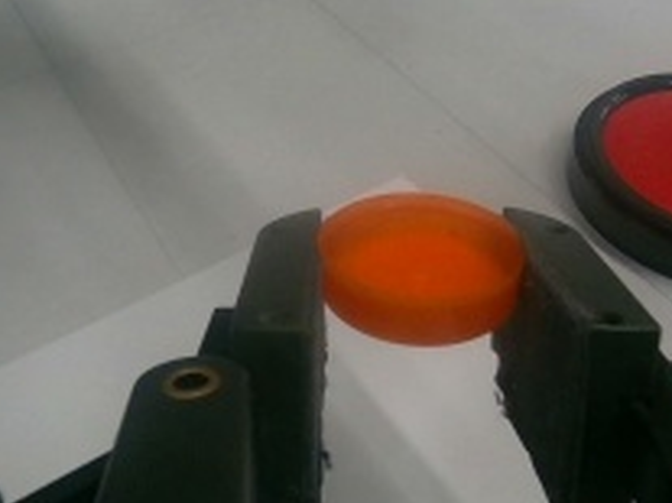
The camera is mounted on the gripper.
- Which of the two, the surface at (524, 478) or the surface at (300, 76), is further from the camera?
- The surface at (300, 76)
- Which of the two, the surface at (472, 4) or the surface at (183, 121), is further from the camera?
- The surface at (472, 4)
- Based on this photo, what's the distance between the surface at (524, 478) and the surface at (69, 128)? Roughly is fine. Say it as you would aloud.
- Fifteen centimetres
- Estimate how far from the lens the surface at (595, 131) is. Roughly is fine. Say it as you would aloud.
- Eighteen centimetres
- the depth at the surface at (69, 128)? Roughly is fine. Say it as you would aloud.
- Twenty centimetres
